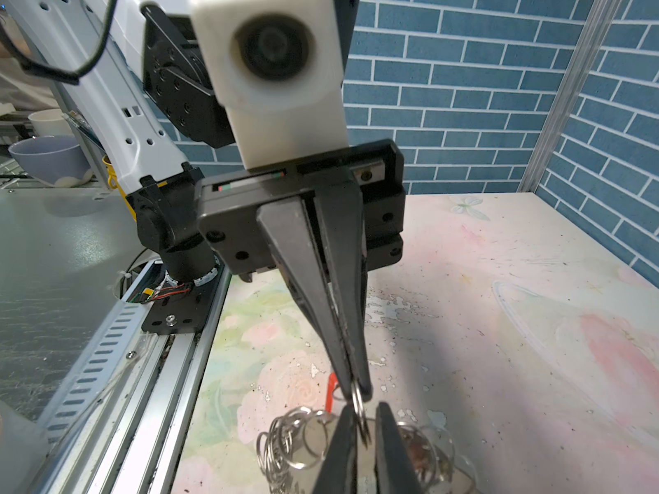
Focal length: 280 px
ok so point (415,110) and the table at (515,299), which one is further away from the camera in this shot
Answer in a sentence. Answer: Ranking point (415,110) and the table at (515,299) by depth, the farther comes out as point (415,110).
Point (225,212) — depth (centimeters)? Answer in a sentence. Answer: From the viewpoint of this photo, point (225,212) is 11.8 centimeters away.
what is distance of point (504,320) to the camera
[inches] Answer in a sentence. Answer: Point (504,320) lies at roughly 14.5 inches from the camera.
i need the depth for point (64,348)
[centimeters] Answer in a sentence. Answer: Measured from the camera, point (64,348) is 36.1 centimeters away.
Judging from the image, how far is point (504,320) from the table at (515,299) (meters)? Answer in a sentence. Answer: Point (504,320) and the table at (515,299) are 0.052 meters apart.
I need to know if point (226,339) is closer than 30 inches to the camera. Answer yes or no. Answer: Yes
